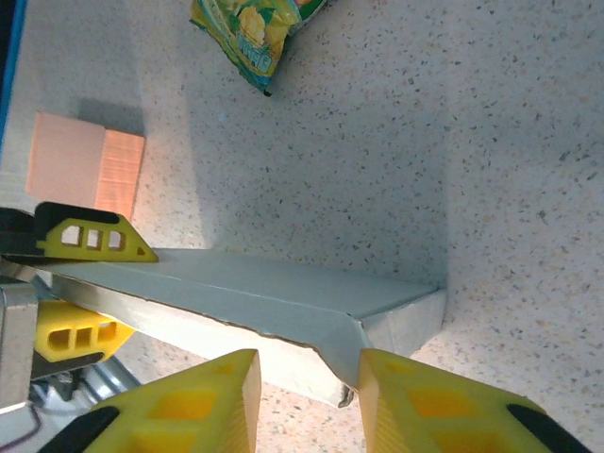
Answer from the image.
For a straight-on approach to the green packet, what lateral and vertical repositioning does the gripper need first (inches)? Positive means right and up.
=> -1.6, +3.4
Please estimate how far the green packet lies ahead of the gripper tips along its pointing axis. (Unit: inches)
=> 8.9
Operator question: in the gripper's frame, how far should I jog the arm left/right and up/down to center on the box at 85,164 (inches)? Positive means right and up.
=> -8.7, -1.2
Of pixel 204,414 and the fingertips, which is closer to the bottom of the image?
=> pixel 204,414
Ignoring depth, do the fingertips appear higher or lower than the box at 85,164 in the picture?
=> lower
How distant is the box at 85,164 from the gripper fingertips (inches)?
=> 14.3
